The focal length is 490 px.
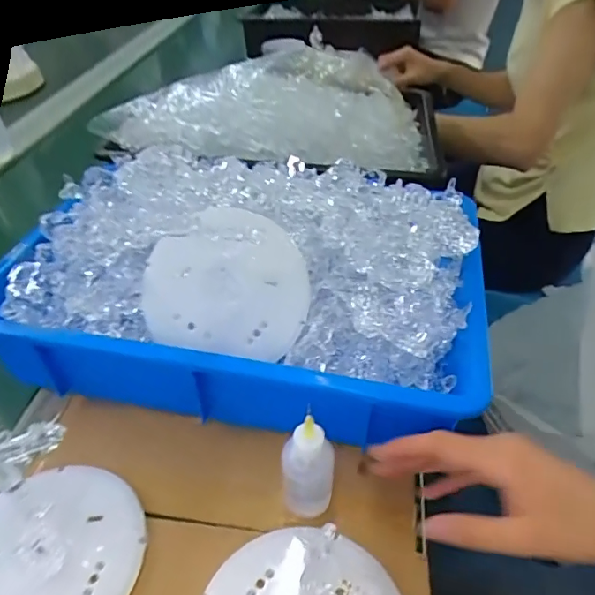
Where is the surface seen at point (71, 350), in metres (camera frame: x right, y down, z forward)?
(-0.171, 0.040, 0.373)

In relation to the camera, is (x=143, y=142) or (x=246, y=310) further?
(x=143, y=142)

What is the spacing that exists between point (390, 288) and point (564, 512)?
18.5cm

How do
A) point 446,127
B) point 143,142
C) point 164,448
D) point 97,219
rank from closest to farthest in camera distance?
point 164,448 → point 97,219 → point 143,142 → point 446,127

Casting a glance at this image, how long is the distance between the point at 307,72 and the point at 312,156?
108mm

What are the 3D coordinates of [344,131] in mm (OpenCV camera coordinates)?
(56, -196, 584)

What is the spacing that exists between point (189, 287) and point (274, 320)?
7.1 centimetres

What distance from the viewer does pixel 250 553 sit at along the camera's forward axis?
1.088 feet

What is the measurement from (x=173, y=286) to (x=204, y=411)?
10.4cm

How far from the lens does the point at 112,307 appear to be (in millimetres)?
401

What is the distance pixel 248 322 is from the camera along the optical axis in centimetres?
37.9

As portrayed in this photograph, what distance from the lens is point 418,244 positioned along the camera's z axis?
0.41m

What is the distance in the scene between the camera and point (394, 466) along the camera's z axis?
325 millimetres

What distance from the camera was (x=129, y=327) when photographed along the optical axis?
0.40 meters

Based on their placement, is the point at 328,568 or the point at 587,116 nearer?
the point at 328,568

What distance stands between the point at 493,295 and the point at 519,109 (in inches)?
15.21

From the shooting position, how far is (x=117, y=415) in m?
0.41

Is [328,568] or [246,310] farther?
[246,310]

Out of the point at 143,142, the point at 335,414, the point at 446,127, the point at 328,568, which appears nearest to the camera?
the point at 328,568

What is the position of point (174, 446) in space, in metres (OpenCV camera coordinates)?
(-0.098, 0.119, 0.393)

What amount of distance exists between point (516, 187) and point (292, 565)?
762 millimetres

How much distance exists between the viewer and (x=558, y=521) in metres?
0.28

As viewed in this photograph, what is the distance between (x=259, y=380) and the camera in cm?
34.2
